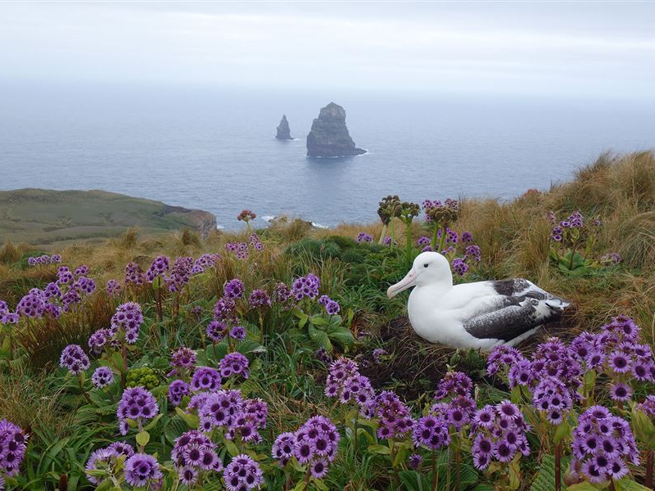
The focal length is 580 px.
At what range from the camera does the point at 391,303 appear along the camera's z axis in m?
5.93

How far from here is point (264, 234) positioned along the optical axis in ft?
38.2

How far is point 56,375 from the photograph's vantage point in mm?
4399

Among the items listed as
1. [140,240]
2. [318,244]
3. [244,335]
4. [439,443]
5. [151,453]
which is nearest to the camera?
[439,443]

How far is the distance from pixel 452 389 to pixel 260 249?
15.4 ft

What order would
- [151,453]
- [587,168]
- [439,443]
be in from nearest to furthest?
[439,443], [151,453], [587,168]

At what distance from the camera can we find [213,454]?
2153 millimetres

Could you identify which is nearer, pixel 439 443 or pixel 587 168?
pixel 439 443

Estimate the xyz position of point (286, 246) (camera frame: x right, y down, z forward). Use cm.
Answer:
(-57, 2, 793)

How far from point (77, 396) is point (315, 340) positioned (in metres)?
1.85

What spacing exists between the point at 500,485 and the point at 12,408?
281 centimetres

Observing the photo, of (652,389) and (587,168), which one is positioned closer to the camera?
(652,389)

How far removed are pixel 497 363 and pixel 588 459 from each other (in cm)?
86

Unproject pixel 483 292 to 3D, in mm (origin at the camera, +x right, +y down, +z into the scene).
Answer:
(1325, 401, 4969)

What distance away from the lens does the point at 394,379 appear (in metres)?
4.40

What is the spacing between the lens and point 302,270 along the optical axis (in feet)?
21.1

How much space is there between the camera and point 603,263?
258 inches

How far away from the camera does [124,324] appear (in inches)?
147

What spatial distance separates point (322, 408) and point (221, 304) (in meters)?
0.99

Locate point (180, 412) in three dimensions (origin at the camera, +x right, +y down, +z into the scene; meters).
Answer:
(-0.71, 0.81, 2.80)

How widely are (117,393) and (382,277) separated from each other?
3.30 m

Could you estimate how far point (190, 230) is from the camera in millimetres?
15420

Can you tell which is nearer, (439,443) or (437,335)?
(439,443)
